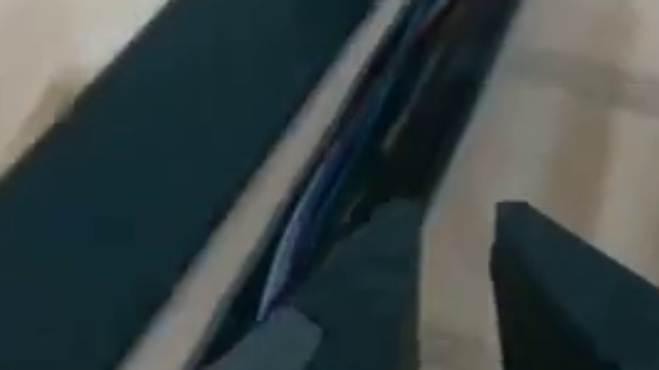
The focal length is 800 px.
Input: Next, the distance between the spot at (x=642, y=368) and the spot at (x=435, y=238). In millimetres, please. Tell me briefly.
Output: Roughly 312 mm in a straight line.
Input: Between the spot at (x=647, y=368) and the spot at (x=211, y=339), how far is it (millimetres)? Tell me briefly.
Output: Around 279 mm.
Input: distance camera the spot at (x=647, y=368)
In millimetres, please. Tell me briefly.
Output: It's about 63 mm away.
